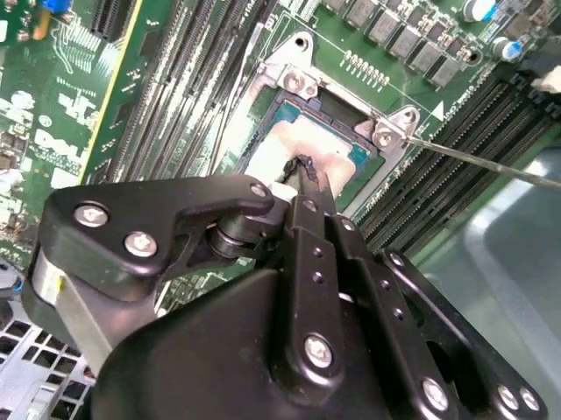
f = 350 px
Question: I'd like the distance from the camera to the spot at pixel x=330, y=335. In inches, please.
Answer: 2.7in

Question: Which is further off, the spot at pixel x=76, y=209 or the spot at pixel x=198, y=91?
Answer: the spot at pixel x=198, y=91

Question: So how far away from us is the spot at pixel x=157, y=192 in this picture? In inches, please.
Answer: 3.5in

Question: Ranking the spot at pixel x=66, y=204 and the spot at pixel x=213, y=60 by distance from the camera, which comes out farther?
Answer: the spot at pixel x=213, y=60

Question: the camera and the spot at pixel x=390, y=59 more than 9.7in apart? (yes/no)
Answer: no

Question: Could you tell me how far apart the spot at pixel x=213, y=60 and the spot at pixel x=198, y=91 really are? In inches, please.
Answer: 0.6in

Question: How much is the distance from the spot at pixel x=330, y=335 to the spot at pixel x=76, y=209? In inches, please.
Answer: 2.3in

